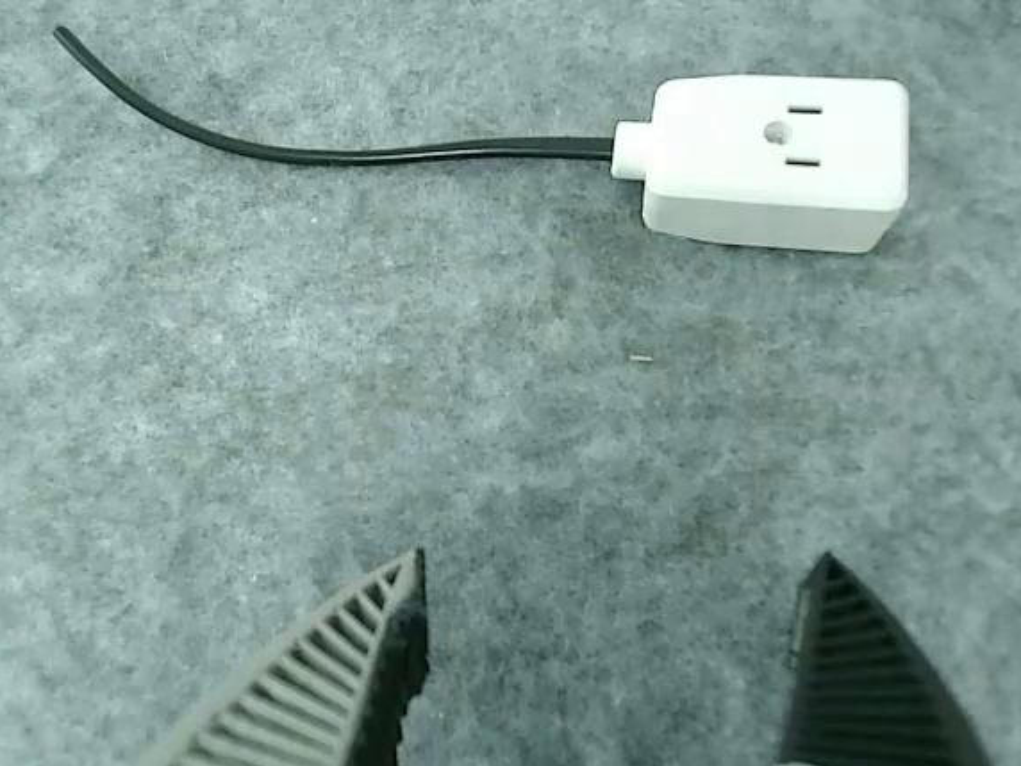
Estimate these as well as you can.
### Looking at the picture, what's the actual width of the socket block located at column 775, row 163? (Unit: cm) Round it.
3 centimeters

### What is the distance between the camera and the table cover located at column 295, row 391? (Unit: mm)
164 millimeters

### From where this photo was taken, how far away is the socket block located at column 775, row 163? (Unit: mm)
156 millimeters

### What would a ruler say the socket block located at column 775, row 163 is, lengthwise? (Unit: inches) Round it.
2 inches

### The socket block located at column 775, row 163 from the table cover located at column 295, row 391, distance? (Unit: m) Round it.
0.10 meters

